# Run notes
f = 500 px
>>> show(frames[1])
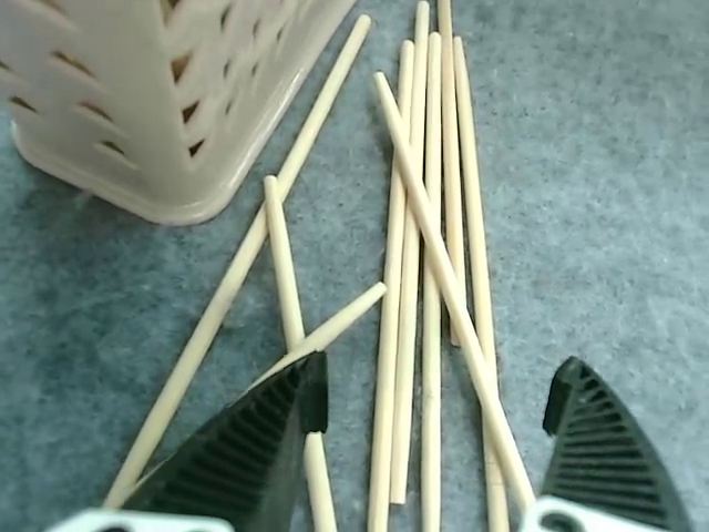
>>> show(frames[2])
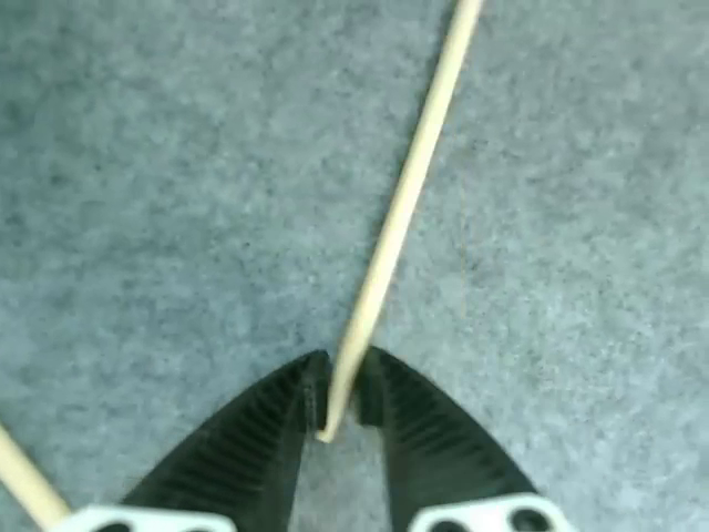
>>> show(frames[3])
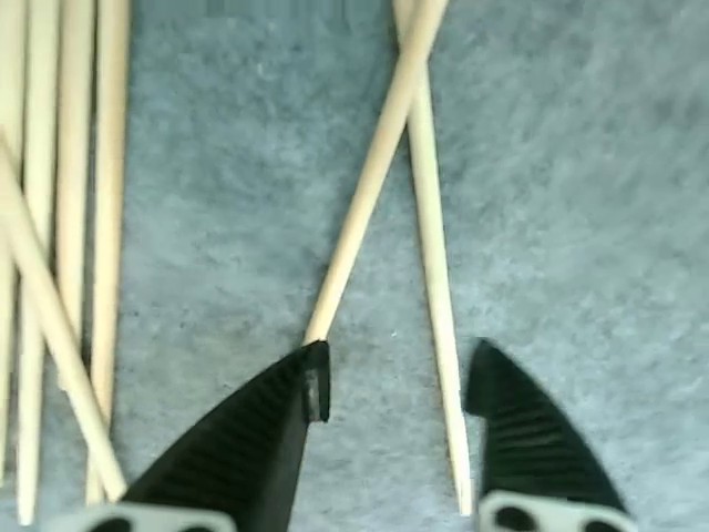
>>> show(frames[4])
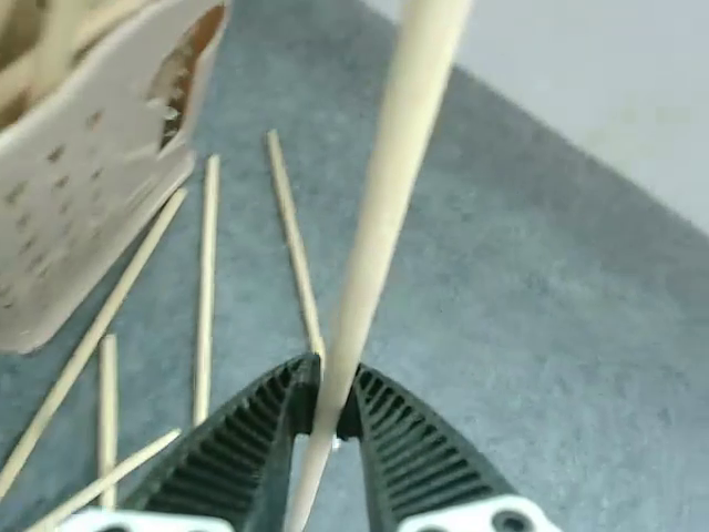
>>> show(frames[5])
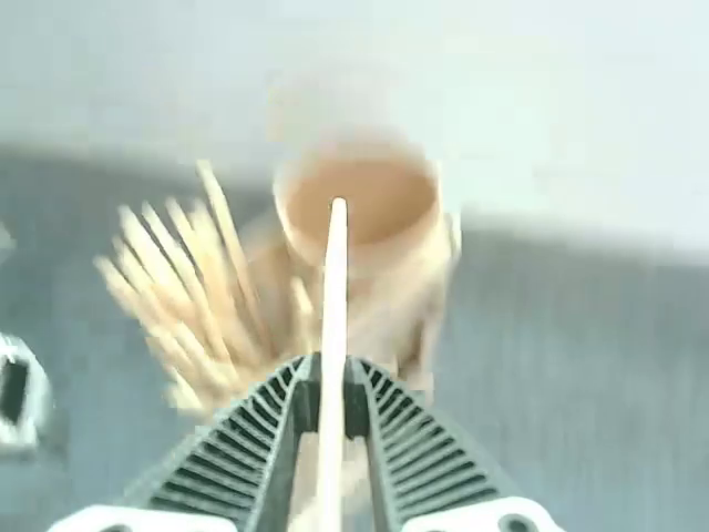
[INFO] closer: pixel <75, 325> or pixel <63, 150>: Pixel <75, 325>
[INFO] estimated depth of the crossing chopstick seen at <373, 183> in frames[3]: 12.8 cm
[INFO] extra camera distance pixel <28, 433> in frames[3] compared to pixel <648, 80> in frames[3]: 2.9 cm
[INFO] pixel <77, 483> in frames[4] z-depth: 21.9 cm
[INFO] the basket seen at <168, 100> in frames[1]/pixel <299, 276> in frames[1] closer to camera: The basket seen at <168, 100> in frames[1]
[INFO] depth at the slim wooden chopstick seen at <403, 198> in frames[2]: 14.5 cm
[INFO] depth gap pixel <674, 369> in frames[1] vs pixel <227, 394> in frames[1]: 2.8 cm
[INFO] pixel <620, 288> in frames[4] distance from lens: 42.5 cm
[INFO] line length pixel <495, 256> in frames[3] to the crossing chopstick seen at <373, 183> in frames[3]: 4.2 cm
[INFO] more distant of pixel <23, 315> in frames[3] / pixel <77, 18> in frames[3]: Pixel <23, 315> in frames[3]
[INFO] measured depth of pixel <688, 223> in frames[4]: 48.0 cm
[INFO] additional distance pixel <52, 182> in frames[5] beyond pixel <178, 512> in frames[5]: 53.5 cm
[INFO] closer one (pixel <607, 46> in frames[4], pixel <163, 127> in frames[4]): Pixel <163, 127> in frames[4]
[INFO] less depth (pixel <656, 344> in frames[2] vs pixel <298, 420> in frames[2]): Pixel <298, 420> in frames[2]
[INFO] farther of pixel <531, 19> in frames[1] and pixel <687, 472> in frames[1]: Pixel <531, 19> in frames[1]
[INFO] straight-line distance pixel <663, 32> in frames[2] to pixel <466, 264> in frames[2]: 9.6 cm
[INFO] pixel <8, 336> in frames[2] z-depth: 13.6 cm
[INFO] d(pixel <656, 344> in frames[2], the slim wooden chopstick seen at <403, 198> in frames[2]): 9.5 cm
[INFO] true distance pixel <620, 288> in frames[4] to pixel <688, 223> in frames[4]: 12.3 cm
